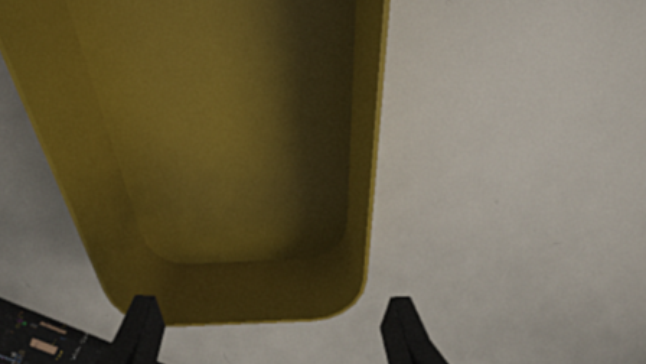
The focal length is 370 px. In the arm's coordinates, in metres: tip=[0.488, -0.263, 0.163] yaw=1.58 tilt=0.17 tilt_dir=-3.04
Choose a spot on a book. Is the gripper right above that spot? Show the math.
Book: pixel (13, 363)
Spot straight below the gripper: (276, 203)
Error right in the image ~ -0.205 m
Error up in the image ~ -0.143 m
Image right, in the arm's axes = (cos(yaw), sin(yaw)) = (cos(1.58), sin(1.58)) = (-0.009, 1.000)
Image up, in the arm's axes = (-sin(yaw), cos(yaw)) = (-1.000, -0.009)
Move = error right * image right + error up * image up = -0.205 * (-0.009, 1.000) + (-0.143) * (-1.000, -0.009) = (0.145, -0.204) m
New position = tip + move = (0.488, -0.263) + (0.145, -0.204) = (0.633, -0.467) m
Length of the move = sqrt(0.145**2 + (-0.204)**2) = 0.250 m
Lined up (within 0.02 m)? 0.250 >= 0.02, so no
